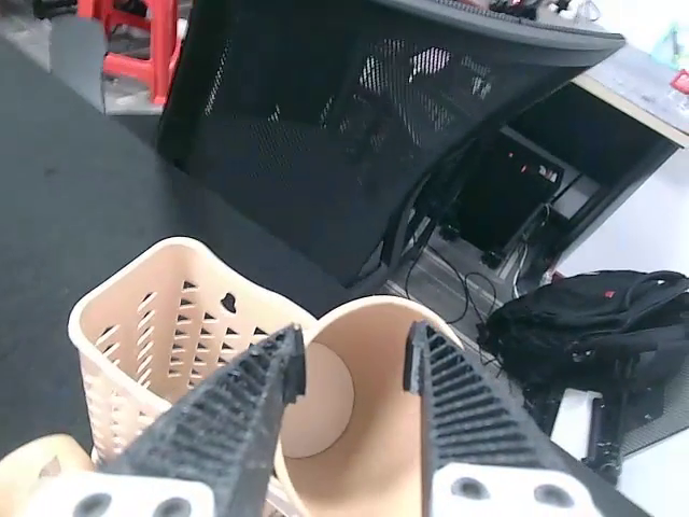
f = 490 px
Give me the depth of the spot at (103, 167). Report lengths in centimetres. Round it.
roughly 45cm
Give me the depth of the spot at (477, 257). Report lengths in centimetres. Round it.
roughly 130cm
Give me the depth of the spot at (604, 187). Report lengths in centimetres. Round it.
roughly 120cm
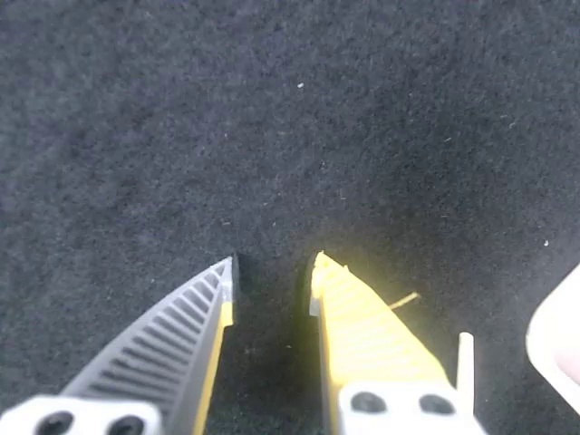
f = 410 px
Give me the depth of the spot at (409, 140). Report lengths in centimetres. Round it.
roughly 13cm
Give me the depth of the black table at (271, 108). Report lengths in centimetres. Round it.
roughly 13cm
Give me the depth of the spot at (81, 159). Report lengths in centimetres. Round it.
roughly 12cm
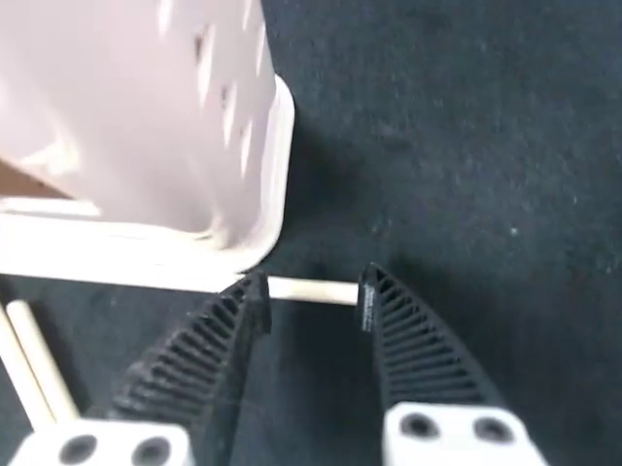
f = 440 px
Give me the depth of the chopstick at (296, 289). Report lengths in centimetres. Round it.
roughly 14cm
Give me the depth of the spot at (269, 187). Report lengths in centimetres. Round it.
roughly 14cm
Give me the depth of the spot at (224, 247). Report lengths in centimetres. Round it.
roughly 14cm
